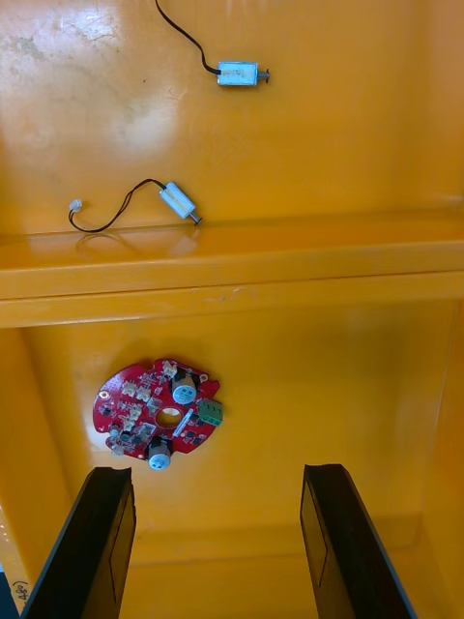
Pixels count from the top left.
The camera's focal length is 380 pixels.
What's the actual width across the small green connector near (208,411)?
It's about 1.7 centimeters across.

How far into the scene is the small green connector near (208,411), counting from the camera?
I'd estimate 27.0 centimeters.

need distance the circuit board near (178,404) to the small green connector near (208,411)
The distance is about 2.2 centimeters.

